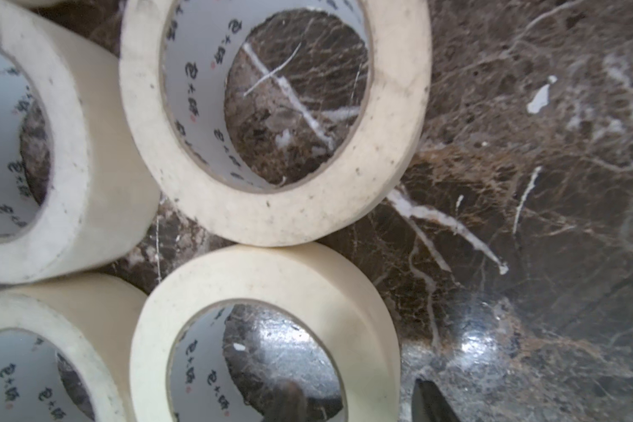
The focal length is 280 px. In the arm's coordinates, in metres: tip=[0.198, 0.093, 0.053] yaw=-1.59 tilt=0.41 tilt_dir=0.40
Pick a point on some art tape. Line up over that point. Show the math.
Art tape: at (23, 61)
Where the gripper would land: (364, 384)
Error right in the image: about -0.142 m
Error up in the image: about 0.113 m
Image right, in the arm's axes = (cos(yaw), sin(yaw)) = (cos(-1.59), sin(-1.59)) = (-0.019, -1.000)
Image up, in the arm's axes = (-sin(yaw), cos(yaw)) = (1.000, -0.019)
Move = error right * image right + error up * image up = -0.142 * (-0.019, -1.000) + 0.113 * (1.000, -0.019) = (0.116, 0.140) m
Goal = tip + move = (0.198, 0.093) + (0.116, 0.140) = (0.314, 0.233) m
Length of the move = sqrt(0.116^2 + 0.140^2) = 0.182 m
Already lined up (within 0.02 m)? 0.182 >= 0.02, so no
